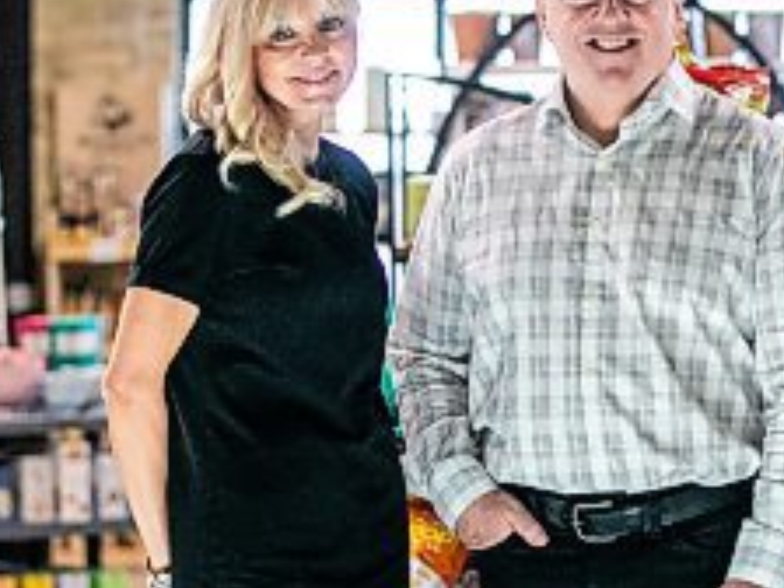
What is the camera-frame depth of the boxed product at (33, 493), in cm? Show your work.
Edges: (35, 454), (38, 523)
Actual size parallel to the image plane ≈ 23.5 cm
Apparent size = √((38 − 35)² + (523 − 454)²) = 69 px
Focal length ≈ 3030 px
Depth = focal length × actual size / apparent size = 3030 × 23.5 / 69 = 1032.0 cm
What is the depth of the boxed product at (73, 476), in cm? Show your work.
Edges: (72, 429), (75, 523)
Actual size parallel to the image plane ≈ 32.0 cm
Apparent size = √((75 − 72)² + (523 − 429)²) = 94 px
Depth = focal length × actual size / apparent size = 3030 × 32.0 / 94 = 1031.5 cm
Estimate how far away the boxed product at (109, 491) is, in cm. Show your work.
Edges: (97, 454), (115, 521)
Actual size parallel to the image plane ≈ 23.9 cm
Apparent size = √((115 − 97)² + (521 − 454)²) = 69 px
Depth = focal length × actual size / apparent size = 3030 × 23.9 / 69 = 1049.5 cm
